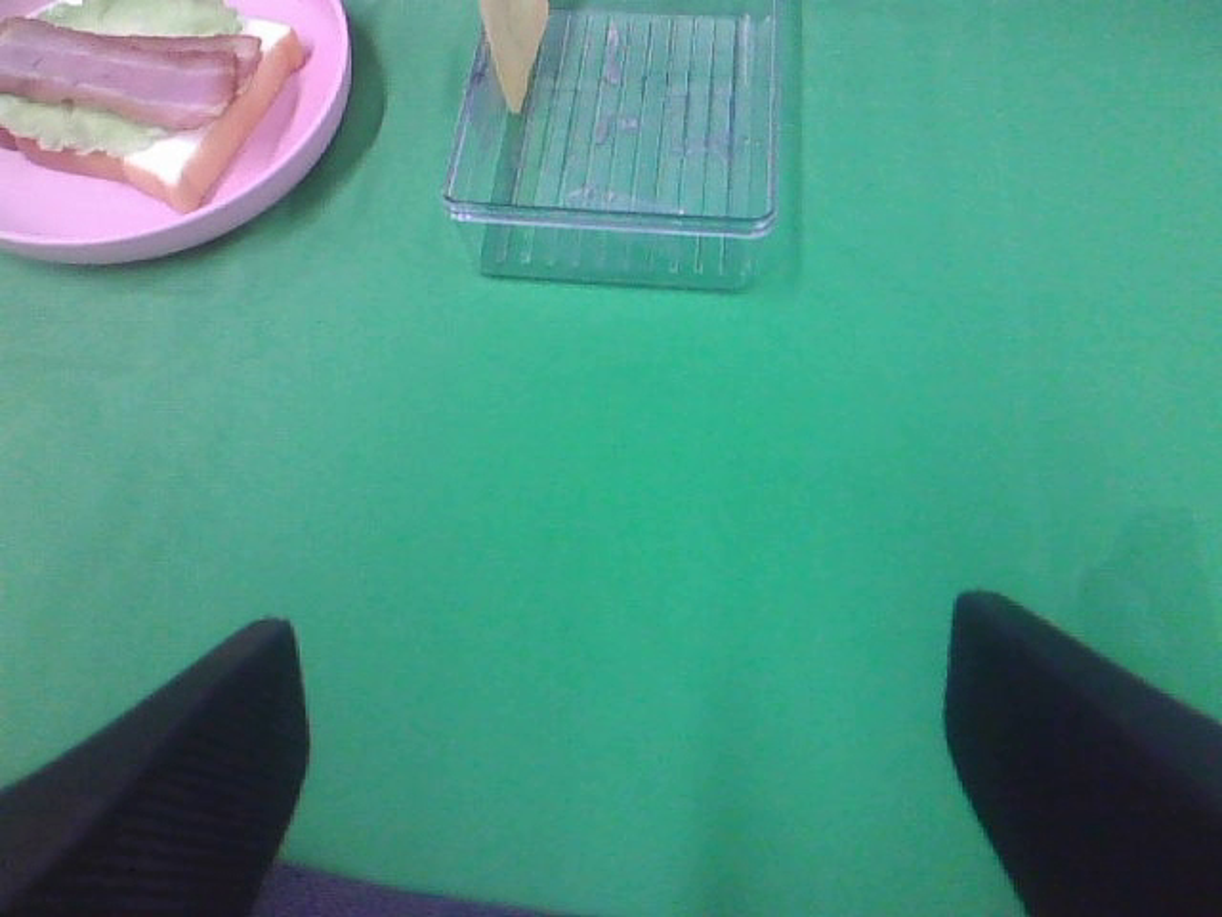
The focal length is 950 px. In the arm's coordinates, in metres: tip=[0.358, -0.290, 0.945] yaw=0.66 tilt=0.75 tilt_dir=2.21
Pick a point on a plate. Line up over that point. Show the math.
Plate: pixel (65, 218)
Spot straight below the gripper: (584, 763)
Gap right in the picture ~ -0.233 m
Gap up in the picture ~ 0.234 m
Picture right, in the arm's axes = (cos(yaw), sin(yaw)) = (cos(0.66), sin(0.66)) = (0.790, 0.613)
Picture up, in the arm's axes = (-sin(yaw), cos(yaw)) = (-0.613, 0.790)
Move = gap right * picture right + gap up * picture up = -0.233 * (0.790, 0.613) + 0.234 * (-0.613, 0.790) = (-0.328, 0.042) m
Target = tip + move = (0.358, -0.290) + (-0.328, 0.042) = (0.030, -0.248) m
Distance to move = sqrt((-0.328)**2 + 0.042**2) = 0.331 m
Lined up before moving (within 0.02 m)? 0.331 >= 0.02, so no
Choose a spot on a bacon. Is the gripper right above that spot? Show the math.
Bacon: pixel (159, 81)
Spot straight below the gripper: (584, 763)
Gap right in the picture ~ -0.193 m
Gap up in the picture ~ 0.293 m
Picture right, in the arm's axes = (cos(yaw), sin(yaw)) = (cos(0.66), sin(0.66)) = (0.790, 0.613)
Picture up, in the arm's axes = (-sin(yaw), cos(yaw)) = (-0.613, 0.790)
Move = gap right * picture right + gap up * picture up = -0.193 * (0.790, 0.613) + 0.293 * (-0.613, 0.790) = (-0.332, 0.113) m
Target = tip + move = (0.358, -0.290) + (-0.332, 0.113) = (0.026, -0.177) m
Distance to move = sqrt((-0.332)**2 + 0.113**2) = 0.351 m
Lined up (within 0.02 m)? 0.351 >= 0.02, so no
